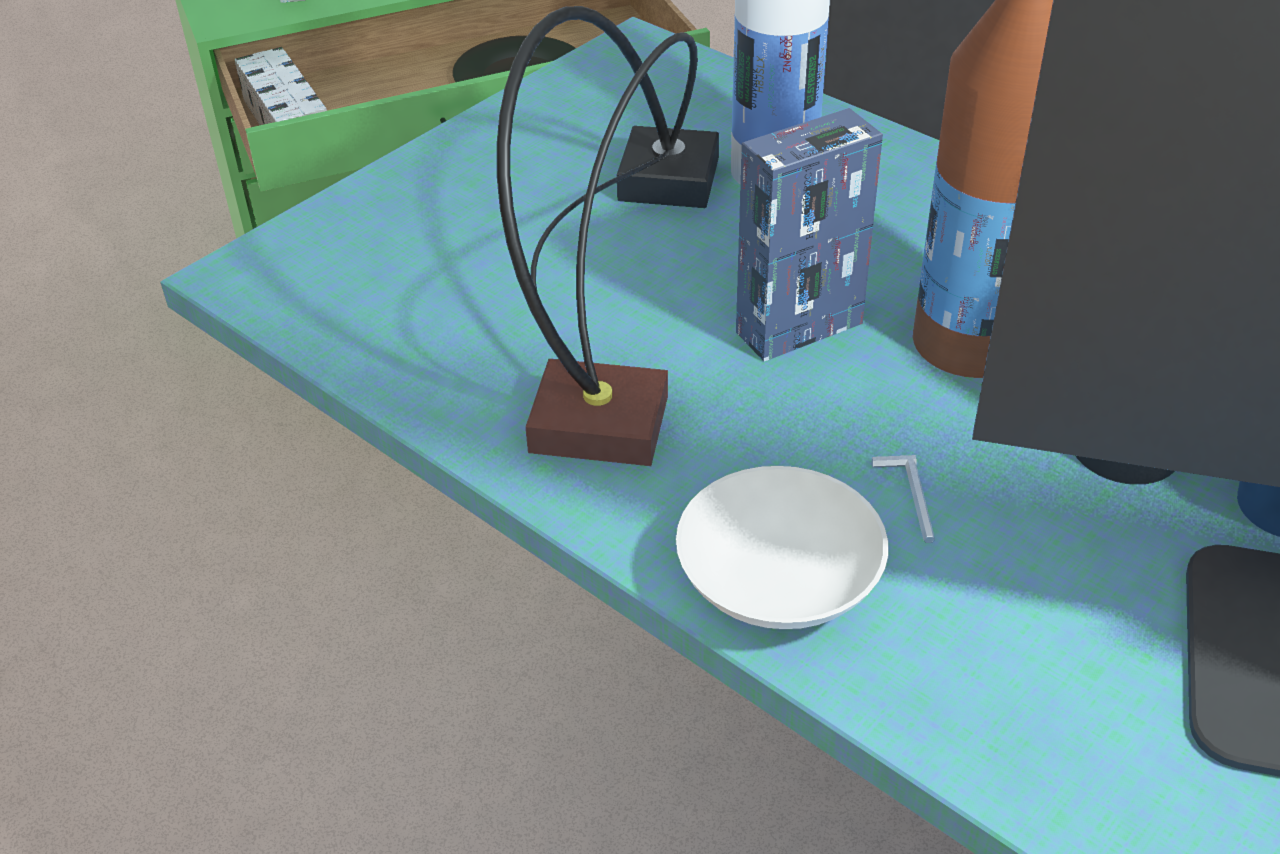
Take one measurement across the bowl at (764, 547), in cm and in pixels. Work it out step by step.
Real size ≈ 13.2 cm
Endpoints: (677, 547), (887, 547)
Apparent size = 887 - 677 = 210 px
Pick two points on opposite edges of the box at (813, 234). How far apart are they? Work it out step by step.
Real size ≈ 10.0 cm
Endpoints: (739, 232), (871, 237)
Apparent size = √((871 - 739)² + (237 - 232)²) = 132 px
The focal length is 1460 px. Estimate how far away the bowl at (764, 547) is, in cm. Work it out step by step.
Depth = focal length × real size / apparent size = 1460 × 13.2 / 210 = 91.8 cm
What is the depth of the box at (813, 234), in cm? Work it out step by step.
Depth = focal length × real size / apparent size = 1460 × 10.0 / 132 = 110.6 cm
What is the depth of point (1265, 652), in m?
0.880
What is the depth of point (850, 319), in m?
1.119
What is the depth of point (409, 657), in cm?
193.4
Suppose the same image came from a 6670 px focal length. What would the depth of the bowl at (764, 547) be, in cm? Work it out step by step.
Depth = focal length × real size / apparent size = 6670 × 13.2 / 210 = 419.3 cm
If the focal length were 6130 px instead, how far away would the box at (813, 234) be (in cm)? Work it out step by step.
Depth = focal length × real size / apparent size = 6130 × 10.0 / 132 = 464.4 cm
